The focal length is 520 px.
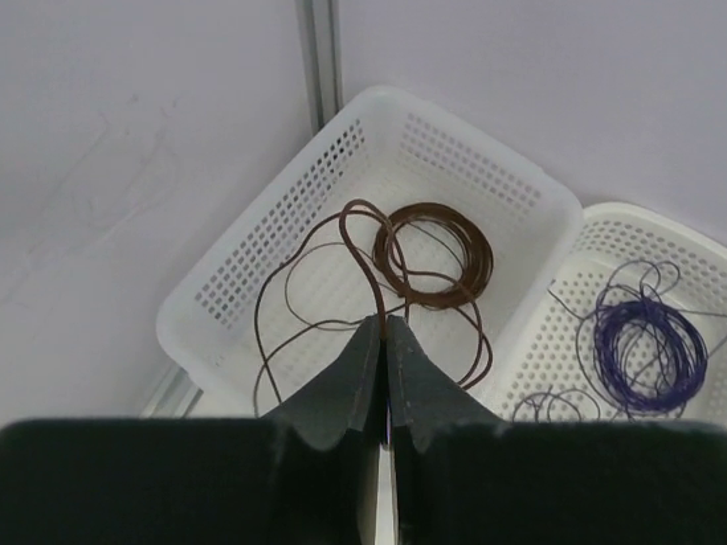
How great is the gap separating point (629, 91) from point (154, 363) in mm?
518

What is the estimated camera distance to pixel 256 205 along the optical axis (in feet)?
1.622

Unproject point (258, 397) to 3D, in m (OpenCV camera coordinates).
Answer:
(-0.110, 0.128, 0.527)

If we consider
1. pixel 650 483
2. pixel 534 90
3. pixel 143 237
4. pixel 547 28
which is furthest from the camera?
pixel 534 90

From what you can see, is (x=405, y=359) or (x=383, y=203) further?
(x=383, y=203)

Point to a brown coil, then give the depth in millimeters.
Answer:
(433, 257), 580 millimeters

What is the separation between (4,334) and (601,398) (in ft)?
1.714

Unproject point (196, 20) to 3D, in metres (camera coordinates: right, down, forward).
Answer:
(-0.119, -0.177, 0.363)

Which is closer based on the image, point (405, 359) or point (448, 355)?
point (405, 359)

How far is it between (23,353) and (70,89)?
18.8cm

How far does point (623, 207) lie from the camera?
512mm

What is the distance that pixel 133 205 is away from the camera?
396 mm

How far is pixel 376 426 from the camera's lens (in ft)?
0.306

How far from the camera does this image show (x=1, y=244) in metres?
0.305

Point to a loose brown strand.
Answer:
[360,253]

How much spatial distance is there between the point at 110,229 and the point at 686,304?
22.43 inches

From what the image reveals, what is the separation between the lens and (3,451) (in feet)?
0.106

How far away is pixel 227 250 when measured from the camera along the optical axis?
1.578ft

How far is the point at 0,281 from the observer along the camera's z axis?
31.7cm
